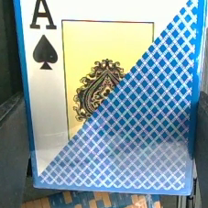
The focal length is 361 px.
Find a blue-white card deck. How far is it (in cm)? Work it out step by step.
Pixel: (109, 79)
Opposite edges: (23, 72), (201, 76)
Size in the image = √((201 − 23)² + (76 − 72)²) = 178 px
Physical size ≈ 6.2 cm
Depth = focal length × physical size / size in the image = 361 × 6.2 / 178 = 12.6 cm
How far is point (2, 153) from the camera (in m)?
0.103
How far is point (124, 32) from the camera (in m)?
0.119
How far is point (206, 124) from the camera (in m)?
0.116
